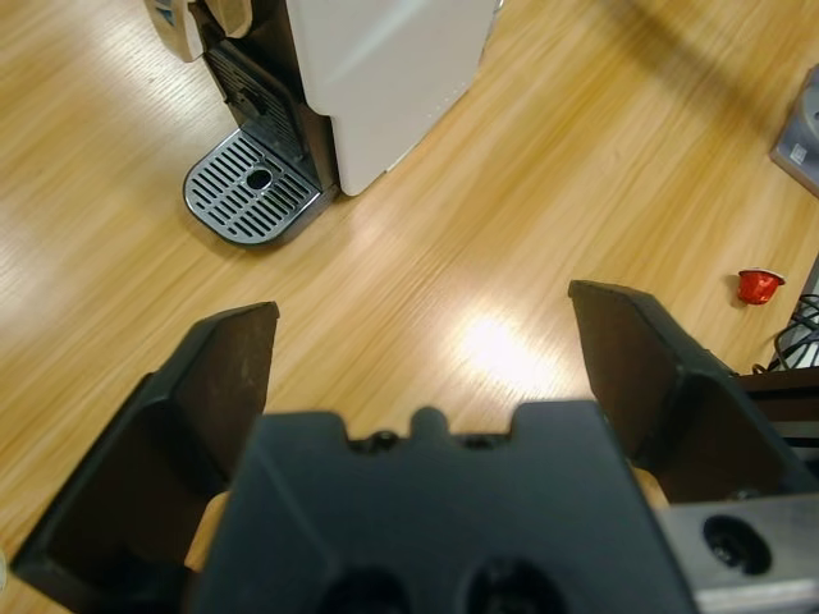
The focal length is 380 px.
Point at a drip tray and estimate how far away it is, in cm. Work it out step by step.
Location: (246, 195)
Endpoints: (200, 162), (300, 229)
Size in the image = sqrt((300 - 200)^2 + (229 - 162)^2) = 120 px
True size ≈ 8.8 cm
Depth = focal length * true size / size in the image = 380 * 8.8 / 120 = 27.9 cm
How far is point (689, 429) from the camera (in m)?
0.079
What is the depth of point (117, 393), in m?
0.268
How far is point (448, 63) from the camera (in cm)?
29.3
